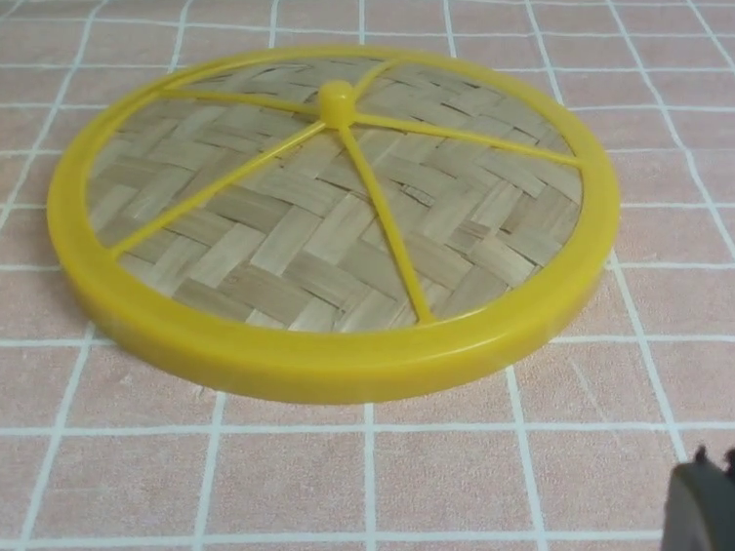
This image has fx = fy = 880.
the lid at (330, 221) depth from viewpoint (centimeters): 31.7
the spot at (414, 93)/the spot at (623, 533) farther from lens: spot at (414, 93)
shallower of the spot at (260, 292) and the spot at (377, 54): spot at (260, 292)
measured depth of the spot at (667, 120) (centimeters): 42.0
